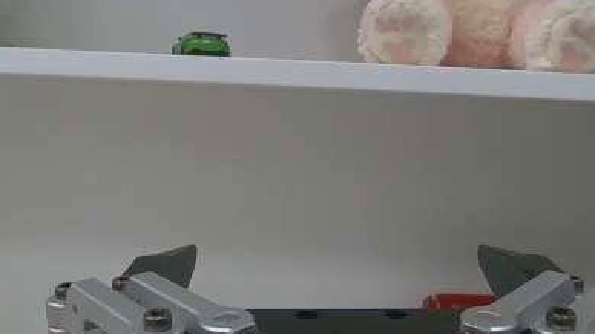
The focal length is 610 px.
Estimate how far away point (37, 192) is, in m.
0.67
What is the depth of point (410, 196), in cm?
65.2
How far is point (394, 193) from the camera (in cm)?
65.3
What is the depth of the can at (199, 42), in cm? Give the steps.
Actual size: about 4.0 cm
Opposite edges: (177, 42), (227, 44)
Apparent size = sqrt((227 - 177)^2 + (44 - 42)^2) = 50 px
Depth = focal length * actual size / apparent size = 610 * 4.0 / 50 = 48.8 cm
